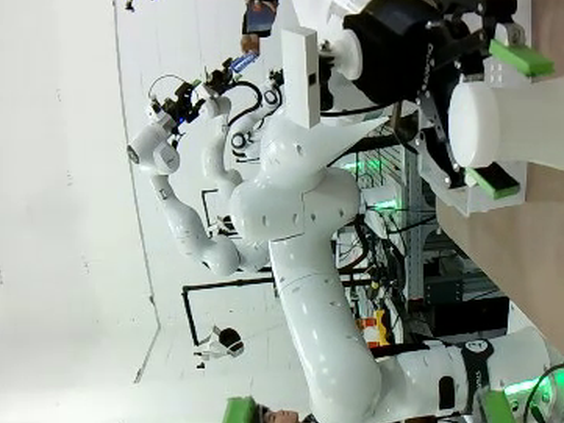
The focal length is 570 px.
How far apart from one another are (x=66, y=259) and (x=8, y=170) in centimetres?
99.7

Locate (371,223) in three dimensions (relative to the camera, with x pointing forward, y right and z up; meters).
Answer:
(2.157, 0.342, -0.046)

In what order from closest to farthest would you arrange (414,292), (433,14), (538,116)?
(538,116)
(433,14)
(414,292)

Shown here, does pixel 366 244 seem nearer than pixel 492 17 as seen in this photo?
No

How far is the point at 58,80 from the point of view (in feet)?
15.188

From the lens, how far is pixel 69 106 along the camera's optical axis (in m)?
4.696

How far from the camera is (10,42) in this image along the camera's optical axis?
4511mm

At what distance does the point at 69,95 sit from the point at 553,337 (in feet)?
15.733

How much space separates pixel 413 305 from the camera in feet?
7.620

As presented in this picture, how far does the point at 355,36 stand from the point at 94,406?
430.6 cm

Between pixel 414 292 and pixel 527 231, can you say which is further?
pixel 414 292

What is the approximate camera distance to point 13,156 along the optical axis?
476.8 centimetres

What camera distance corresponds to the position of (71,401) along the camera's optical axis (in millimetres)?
4136

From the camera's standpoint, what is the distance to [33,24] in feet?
14.695

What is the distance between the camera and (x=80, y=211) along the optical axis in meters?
4.946

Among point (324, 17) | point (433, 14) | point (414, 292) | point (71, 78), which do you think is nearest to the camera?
point (433, 14)

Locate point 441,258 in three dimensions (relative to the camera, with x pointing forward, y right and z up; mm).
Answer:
(2043, 593, -171)

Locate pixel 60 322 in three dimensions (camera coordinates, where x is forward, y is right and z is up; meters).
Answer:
(5.179, -2.194, -1.033)

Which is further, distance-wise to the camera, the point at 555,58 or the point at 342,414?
the point at 342,414

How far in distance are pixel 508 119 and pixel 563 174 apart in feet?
0.810

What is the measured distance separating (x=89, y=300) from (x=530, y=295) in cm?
507.7

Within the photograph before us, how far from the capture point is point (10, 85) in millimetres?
4601

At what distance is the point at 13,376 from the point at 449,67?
16.643ft
